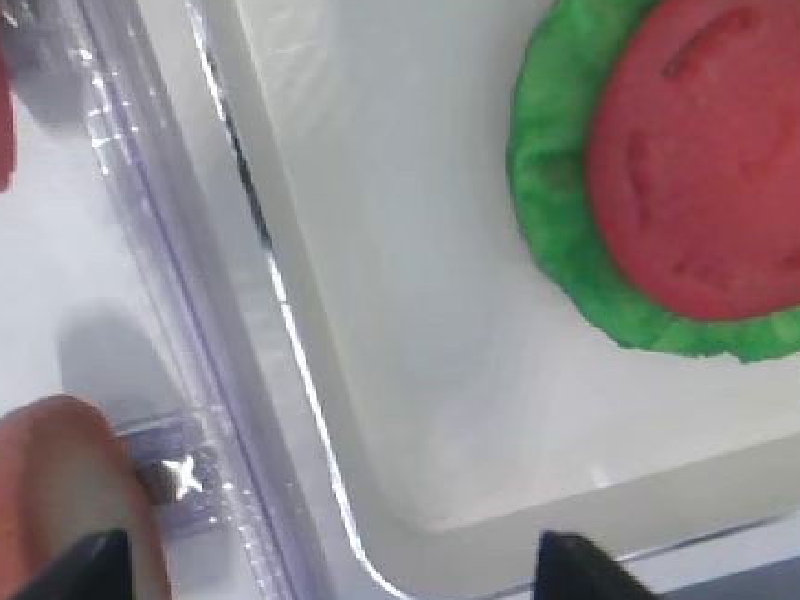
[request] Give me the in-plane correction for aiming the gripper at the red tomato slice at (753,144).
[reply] 0.096 metres to the right, 0.041 metres up
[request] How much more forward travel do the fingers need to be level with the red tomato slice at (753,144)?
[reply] about 0.104 metres
